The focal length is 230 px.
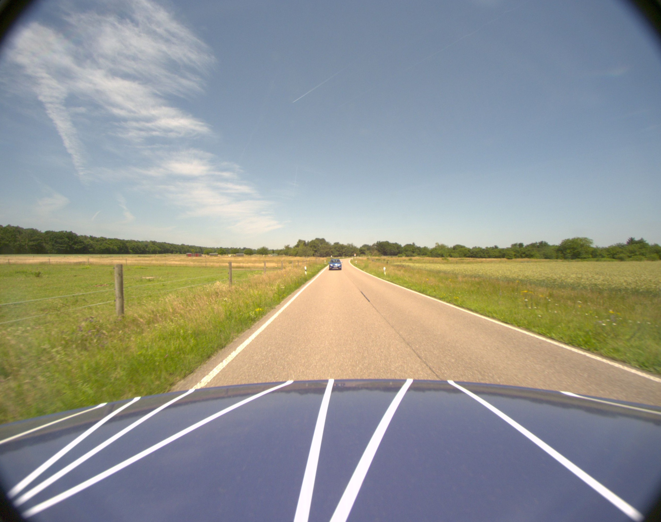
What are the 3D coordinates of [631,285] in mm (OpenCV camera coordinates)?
(11448, 845, 8872)

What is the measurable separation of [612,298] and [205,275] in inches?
975

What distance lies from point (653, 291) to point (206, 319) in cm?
1458

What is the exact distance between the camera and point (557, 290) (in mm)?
10422

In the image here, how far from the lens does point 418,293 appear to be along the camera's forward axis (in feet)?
38.4

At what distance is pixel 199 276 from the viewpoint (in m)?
19.7

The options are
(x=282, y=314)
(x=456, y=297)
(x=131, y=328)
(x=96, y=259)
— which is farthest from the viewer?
(x=96, y=259)

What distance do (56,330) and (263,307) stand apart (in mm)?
4646

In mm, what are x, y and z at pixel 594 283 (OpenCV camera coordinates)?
(11951, 889, 10547)

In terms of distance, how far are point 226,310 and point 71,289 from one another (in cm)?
1047

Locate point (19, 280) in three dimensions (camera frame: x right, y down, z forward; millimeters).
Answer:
(-20087, 1094, 14915)

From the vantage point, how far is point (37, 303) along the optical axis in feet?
26.5

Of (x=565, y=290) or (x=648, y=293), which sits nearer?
(x=648, y=293)

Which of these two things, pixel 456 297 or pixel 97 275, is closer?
pixel 456 297

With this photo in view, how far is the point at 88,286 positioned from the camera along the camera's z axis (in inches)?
477

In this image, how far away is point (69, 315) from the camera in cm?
670

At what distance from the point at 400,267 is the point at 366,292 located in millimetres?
21822

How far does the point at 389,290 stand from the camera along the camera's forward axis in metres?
13.1

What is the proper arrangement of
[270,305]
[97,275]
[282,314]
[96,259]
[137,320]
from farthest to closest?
[96,259], [97,275], [270,305], [282,314], [137,320]

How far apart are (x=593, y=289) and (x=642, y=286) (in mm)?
1261

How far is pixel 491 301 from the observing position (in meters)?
8.79

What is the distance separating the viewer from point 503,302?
857cm
